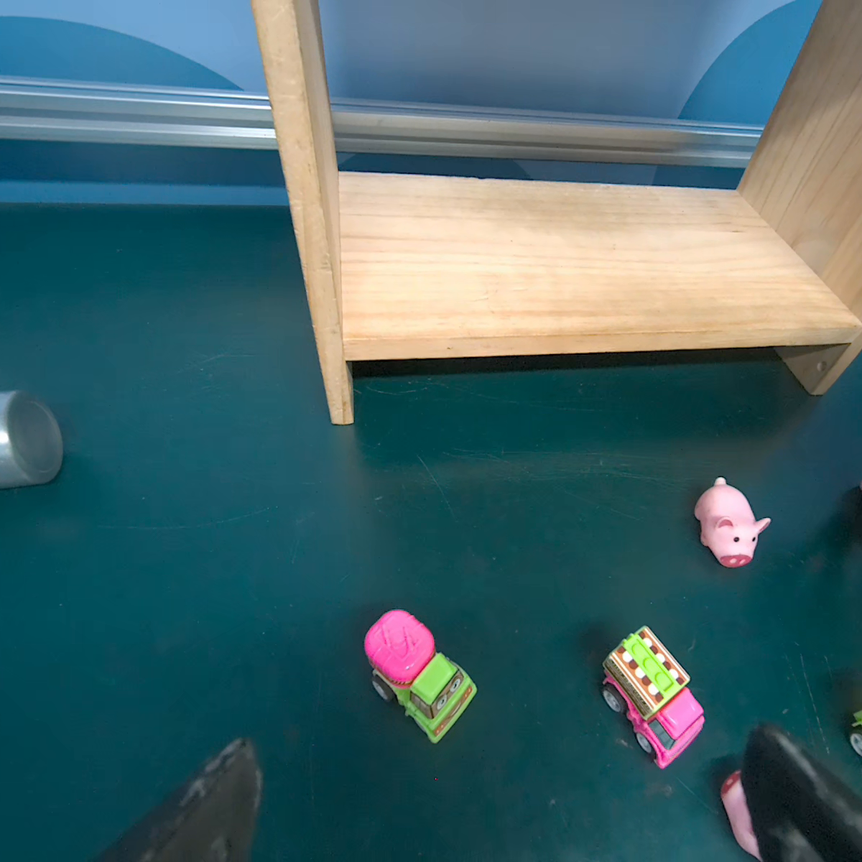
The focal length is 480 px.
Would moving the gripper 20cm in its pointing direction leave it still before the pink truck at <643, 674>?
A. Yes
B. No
B
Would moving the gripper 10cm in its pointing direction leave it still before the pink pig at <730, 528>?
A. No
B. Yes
B
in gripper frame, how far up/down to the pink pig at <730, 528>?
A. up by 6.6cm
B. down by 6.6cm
B
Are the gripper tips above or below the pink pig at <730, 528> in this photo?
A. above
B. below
B
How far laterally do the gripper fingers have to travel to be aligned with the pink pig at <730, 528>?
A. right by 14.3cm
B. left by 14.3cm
A
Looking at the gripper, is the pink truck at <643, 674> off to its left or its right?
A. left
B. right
B
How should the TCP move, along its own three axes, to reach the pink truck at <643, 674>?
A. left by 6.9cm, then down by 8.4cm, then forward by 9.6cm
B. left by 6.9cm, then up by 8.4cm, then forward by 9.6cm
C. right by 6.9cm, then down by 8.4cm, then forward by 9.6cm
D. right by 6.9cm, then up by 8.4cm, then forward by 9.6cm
C
